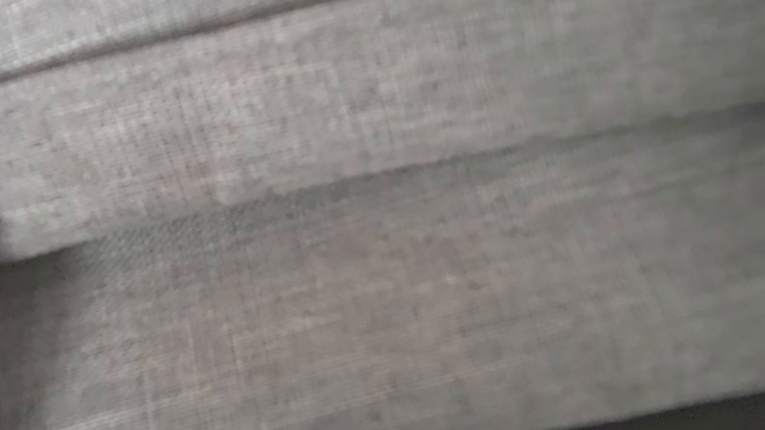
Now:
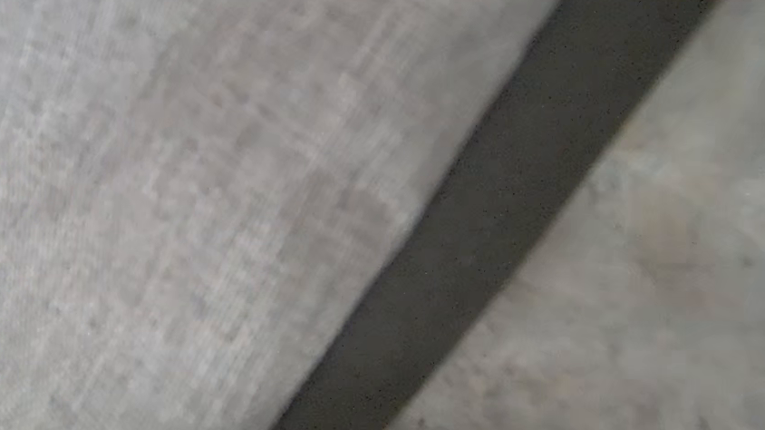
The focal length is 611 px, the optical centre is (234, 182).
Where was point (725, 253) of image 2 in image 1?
out of view
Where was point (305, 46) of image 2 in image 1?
out of view
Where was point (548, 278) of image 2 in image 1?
out of view
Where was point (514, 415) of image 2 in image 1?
out of view
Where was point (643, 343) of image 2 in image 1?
out of view
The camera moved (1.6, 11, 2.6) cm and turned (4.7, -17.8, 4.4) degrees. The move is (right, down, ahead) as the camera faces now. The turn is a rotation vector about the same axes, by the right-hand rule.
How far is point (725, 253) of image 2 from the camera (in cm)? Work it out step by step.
Match in image 1: out of view, so can't triangulate
Depth ≈ 7.2 cm
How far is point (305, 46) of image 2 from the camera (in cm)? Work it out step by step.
Match in image 1: out of view, so can't triangulate
Depth ≈ 6.7 cm
